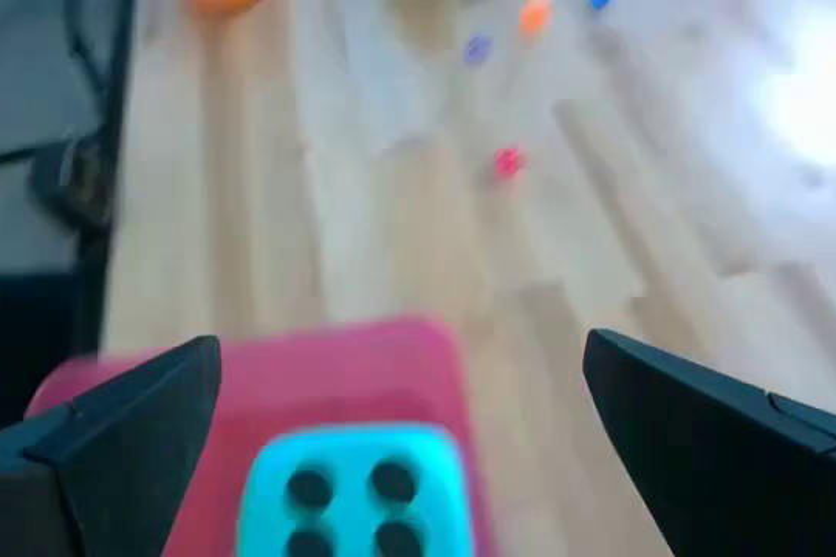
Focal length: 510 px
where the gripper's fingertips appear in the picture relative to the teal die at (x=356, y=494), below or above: Above
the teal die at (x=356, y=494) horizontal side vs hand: Left
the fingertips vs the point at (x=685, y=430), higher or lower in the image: Higher
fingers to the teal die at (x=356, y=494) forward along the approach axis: 3.9 centimetres
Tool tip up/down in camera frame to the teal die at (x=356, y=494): Down
